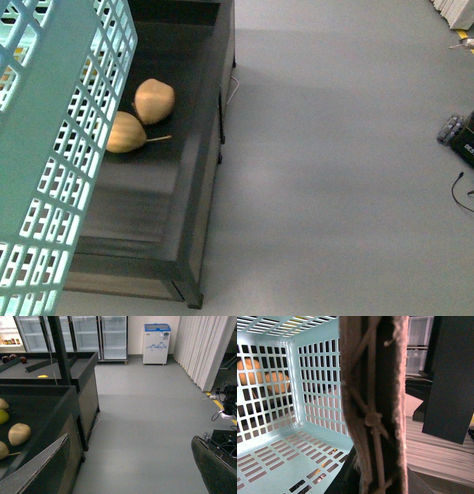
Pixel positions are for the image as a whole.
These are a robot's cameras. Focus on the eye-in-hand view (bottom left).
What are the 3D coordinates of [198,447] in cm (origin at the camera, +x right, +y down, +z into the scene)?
(5.0, 2.5, 9.1)

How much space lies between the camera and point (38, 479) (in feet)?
0.218

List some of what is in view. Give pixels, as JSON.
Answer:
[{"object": "chest freezer", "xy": [157, 346]}]

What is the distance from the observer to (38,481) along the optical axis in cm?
6.7

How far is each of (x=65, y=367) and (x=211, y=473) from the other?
99.6 centimetres

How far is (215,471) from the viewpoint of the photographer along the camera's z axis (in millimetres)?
78

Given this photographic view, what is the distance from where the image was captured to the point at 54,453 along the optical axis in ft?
0.257

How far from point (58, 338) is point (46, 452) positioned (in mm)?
937

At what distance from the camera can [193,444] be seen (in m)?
0.099

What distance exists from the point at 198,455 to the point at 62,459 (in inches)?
3.29

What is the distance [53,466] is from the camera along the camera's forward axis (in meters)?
0.077

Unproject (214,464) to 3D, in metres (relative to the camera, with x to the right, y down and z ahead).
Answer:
(0.051, 0.031, 0.079)

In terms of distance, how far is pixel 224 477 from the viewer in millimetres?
73

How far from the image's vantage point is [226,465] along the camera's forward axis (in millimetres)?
71
